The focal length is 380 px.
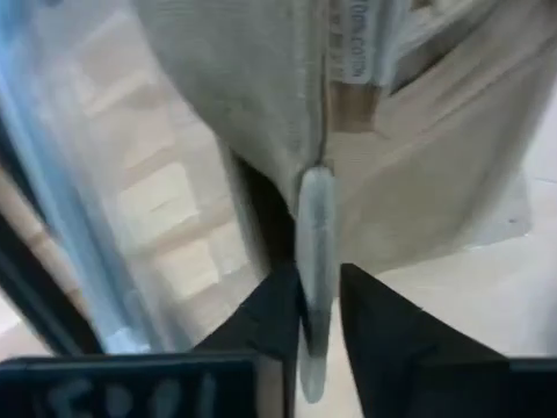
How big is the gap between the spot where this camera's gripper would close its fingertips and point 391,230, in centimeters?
11.8

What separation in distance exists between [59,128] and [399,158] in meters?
0.202

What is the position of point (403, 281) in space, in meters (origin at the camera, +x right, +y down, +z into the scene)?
(0.079, 0.046, 0.234)

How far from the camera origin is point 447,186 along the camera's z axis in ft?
0.691

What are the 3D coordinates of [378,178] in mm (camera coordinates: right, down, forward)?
(54, -17, 201)

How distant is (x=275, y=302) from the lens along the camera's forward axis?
0.254 feet

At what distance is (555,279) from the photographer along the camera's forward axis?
225 mm

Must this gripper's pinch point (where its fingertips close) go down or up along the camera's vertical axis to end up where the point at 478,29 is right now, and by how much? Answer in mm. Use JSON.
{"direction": "up", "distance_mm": 114}

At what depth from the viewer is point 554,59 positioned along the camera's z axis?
202 mm

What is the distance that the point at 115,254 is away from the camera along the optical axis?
0.244 meters

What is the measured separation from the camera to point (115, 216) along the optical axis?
0.241 metres

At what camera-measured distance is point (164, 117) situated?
226 millimetres

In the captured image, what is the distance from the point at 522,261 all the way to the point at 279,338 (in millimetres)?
222

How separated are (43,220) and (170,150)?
0.088 m

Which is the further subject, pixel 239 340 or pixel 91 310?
pixel 91 310

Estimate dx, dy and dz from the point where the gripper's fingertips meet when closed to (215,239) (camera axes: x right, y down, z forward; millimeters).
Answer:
(-53, -1, 128)

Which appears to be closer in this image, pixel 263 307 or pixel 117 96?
pixel 263 307

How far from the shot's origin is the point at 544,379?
0.035m

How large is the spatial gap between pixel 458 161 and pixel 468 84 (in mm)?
42

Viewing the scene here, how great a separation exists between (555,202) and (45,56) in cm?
31.5

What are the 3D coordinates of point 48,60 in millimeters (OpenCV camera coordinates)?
(-136, -87, 224)

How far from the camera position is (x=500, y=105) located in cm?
20.4

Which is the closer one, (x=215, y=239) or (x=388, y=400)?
(x=388, y=400)

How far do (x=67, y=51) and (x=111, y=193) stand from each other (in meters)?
0.086

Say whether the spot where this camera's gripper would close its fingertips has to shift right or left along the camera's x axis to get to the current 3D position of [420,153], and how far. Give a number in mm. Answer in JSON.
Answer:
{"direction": "right", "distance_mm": 63}
